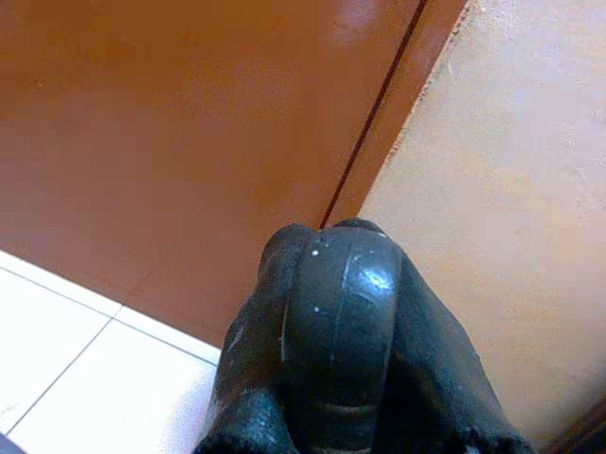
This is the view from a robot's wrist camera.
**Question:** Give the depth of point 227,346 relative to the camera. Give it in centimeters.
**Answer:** About 6.9 cm

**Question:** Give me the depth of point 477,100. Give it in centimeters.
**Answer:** About 41.9 cm

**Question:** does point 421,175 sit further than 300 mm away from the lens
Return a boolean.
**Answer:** True

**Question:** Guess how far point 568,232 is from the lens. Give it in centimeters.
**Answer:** About 47.0 cm

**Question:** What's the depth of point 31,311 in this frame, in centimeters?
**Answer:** About 84.3 cm

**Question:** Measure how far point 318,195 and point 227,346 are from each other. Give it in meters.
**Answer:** About 0.486 m

